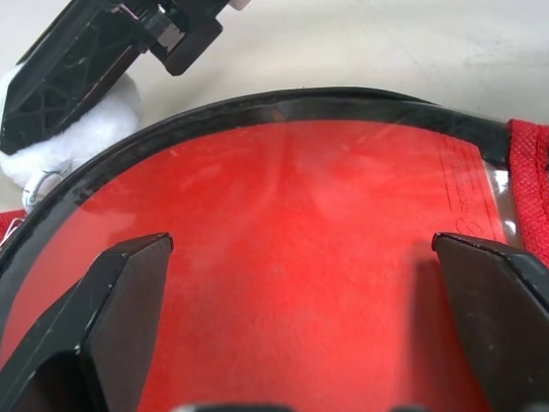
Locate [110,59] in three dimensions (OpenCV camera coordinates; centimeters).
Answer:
(-6.1, -5.4, 14.6)

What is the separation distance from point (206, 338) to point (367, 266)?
0.047 metres

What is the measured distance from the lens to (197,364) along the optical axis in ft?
0.320

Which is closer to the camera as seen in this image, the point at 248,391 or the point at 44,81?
the point at 248,391

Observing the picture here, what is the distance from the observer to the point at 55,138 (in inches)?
6.08

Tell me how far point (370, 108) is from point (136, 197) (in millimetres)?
91

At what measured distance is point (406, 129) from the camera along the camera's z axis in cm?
14.1

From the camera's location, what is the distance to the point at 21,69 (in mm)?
145

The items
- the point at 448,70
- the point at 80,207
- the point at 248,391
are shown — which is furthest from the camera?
the point at 448,70

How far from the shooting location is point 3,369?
0.179ft

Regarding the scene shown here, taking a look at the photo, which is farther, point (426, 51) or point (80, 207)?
point (426, 51)

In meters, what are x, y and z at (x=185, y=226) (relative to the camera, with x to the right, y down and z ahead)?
(-0.029, 0.007, 0.129)

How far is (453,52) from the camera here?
203 mm

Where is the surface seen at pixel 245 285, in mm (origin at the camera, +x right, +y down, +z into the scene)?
(-8, 22, 110)

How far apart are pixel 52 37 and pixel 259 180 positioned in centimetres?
9.0

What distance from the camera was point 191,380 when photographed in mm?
96

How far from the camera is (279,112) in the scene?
155 millimetres

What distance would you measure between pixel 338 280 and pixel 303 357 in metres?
0.023

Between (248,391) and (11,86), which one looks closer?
(248,391)

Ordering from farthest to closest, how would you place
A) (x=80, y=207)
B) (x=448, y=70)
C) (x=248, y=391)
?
(x=448, y=70) → (x=80, y=207) → (x=248, y=391)

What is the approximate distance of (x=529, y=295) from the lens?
2.62 inches

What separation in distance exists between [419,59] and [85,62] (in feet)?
0.515

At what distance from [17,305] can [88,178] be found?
2.02 inches
